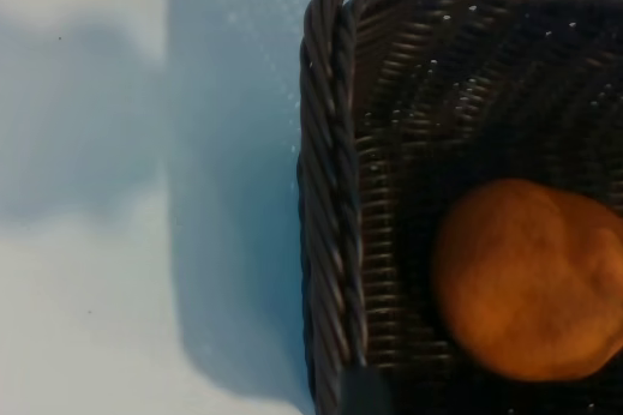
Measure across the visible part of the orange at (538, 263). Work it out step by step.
Actual size ≈ 7.8 cm
Edges: (538, 184), (538, 380)
Size in pixels = 380 − 184 = 196 px
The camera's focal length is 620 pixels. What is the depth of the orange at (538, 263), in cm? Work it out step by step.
Depth = focal length × actual size ÷ size in pixels = 620 × 7.8 ÷ 196 = 24.7 cm
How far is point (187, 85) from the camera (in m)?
0.28
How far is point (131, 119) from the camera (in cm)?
27.1
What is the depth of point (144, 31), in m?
0.28
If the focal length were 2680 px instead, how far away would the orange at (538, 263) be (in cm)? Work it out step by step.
Depth = focal length × actual size ÷ size in pixels = 2680 × 7.8 ÷ 196 = 106.7 cm
